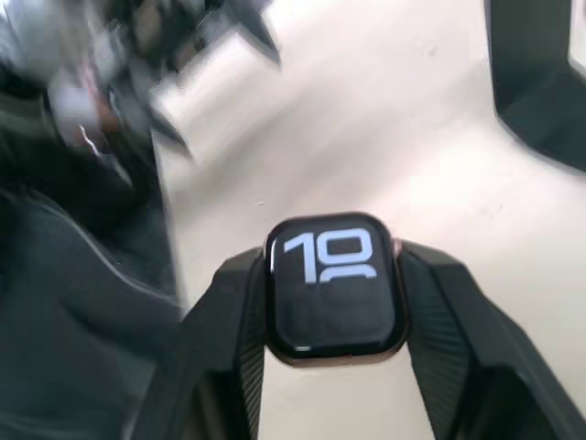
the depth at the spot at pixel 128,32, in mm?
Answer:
The spot at pixel 128,32 sits about 217 millimeters away.
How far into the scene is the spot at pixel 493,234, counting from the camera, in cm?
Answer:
18.4 centimeters.
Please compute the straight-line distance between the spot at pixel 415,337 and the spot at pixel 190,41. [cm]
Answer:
The distance is about 22.7 centimeters.
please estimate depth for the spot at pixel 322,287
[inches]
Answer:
3.5 inches from the camera.
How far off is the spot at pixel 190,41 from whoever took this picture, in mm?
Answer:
I'd estimate 233 millimeters.
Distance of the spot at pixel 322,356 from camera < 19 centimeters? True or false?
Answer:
true
